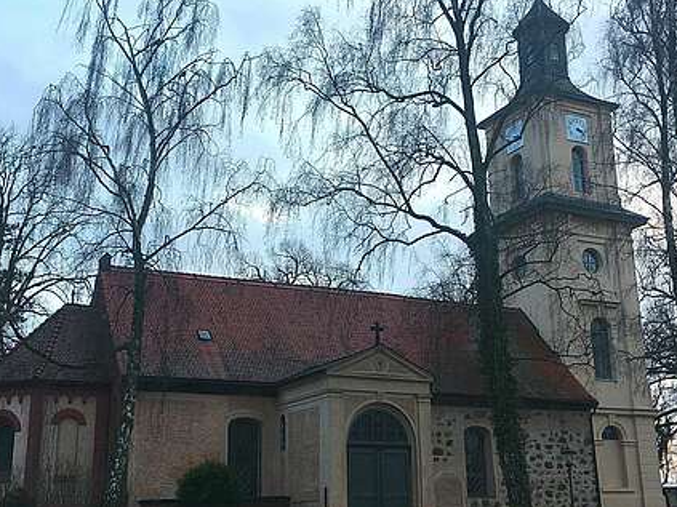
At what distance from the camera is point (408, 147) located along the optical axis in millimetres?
18408

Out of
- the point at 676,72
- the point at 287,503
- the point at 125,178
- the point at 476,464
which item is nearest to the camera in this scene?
the point at 676,72

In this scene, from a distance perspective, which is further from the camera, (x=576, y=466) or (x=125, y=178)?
(x=576, y=466)

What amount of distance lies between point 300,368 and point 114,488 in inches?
346

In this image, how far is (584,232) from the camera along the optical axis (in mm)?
31967

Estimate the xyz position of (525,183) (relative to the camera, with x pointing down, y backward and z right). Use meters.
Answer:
(-1.62, -20.32, 4.32)

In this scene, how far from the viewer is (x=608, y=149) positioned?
784 inches

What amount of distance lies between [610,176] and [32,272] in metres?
19.7

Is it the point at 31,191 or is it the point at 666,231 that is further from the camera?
the point at 31,191

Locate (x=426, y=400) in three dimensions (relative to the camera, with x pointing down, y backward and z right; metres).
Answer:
(4.11, -24.51, 2.46)

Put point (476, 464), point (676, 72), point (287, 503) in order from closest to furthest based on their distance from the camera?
point (676, 72) < point (287, 503) < point (476, 464)

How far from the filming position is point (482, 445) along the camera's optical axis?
27525 mm

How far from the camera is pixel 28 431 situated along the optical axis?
22.5 meters

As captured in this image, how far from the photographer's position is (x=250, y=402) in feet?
81.7

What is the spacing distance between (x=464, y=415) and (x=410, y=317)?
4.23m

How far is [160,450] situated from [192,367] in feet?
7.96

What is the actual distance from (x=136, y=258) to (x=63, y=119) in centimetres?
344

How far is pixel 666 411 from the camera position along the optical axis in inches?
1305

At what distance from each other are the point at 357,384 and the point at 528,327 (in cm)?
1118

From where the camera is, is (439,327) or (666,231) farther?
(439,327)

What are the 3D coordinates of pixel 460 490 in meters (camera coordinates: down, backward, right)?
(7.03, -26.06, 3.61)

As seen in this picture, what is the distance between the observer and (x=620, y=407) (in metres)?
30.7

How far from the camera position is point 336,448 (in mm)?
22522
